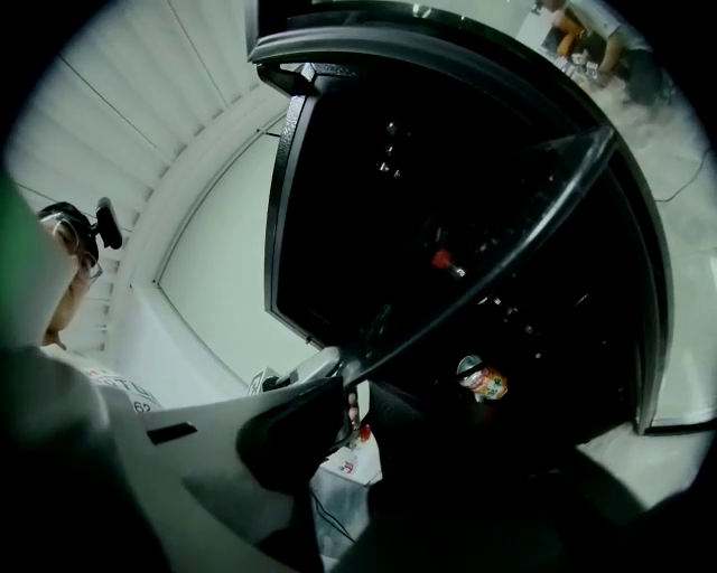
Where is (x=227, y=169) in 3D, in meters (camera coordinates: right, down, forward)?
(-1.154, -1.050, 1.071)

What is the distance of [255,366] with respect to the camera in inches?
35.84

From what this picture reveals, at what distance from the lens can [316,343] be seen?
28.8 centimetres

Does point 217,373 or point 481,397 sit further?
point 217,373

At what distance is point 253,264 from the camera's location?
970 mm

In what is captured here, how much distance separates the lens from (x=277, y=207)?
165 mm

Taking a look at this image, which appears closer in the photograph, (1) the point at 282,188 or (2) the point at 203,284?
(1) the point at 282,188

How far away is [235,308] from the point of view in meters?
0.942

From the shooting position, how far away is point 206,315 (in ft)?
3.077

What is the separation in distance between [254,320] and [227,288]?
30.3cm

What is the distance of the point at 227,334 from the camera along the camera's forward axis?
3.041 feet

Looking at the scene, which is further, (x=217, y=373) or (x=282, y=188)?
(x=217, y=373)

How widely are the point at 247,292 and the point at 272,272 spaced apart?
0.933 metres

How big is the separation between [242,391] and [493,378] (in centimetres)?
124.2

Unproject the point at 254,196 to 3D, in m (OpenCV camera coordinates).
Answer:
(-0.767, -0.680, 1.029)

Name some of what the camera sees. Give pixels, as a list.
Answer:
- red-capped bottle (444, 263)

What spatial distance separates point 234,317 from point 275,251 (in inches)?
40.80

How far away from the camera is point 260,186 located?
3.408 feet
